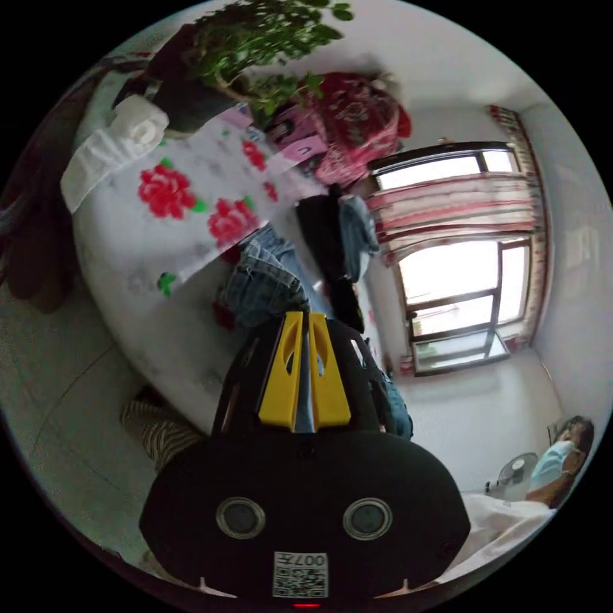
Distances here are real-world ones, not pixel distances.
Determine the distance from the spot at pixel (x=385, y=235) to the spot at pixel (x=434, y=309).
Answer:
1.29 meters
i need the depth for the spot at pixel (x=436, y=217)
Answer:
1.54 meters
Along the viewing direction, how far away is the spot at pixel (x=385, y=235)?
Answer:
1.74 meters
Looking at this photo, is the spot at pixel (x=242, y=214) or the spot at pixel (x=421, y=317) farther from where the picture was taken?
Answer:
the spot at pixel (x=421, y=317)
